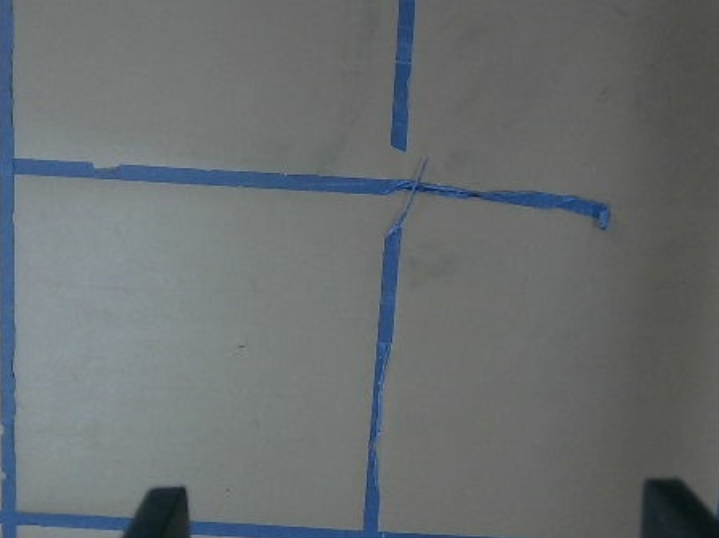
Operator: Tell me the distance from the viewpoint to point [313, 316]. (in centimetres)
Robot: 48.3cm.
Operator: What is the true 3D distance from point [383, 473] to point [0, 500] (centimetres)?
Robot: 25.9cm.
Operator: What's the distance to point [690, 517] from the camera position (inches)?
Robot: 5.1in.
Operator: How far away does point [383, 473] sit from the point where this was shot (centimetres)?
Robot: 50.5cm.
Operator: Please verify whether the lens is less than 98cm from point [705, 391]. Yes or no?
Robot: Yes.
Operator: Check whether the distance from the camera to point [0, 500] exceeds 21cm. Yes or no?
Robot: Yes.
